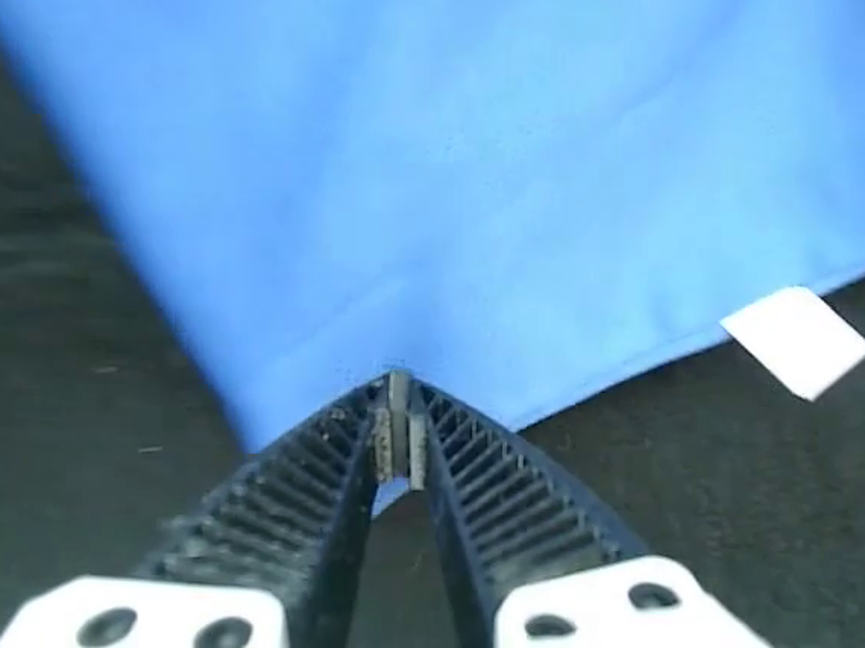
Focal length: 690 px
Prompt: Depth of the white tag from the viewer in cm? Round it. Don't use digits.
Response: Fourteen centimetres.

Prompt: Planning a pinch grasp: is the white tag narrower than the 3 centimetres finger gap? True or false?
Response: True.

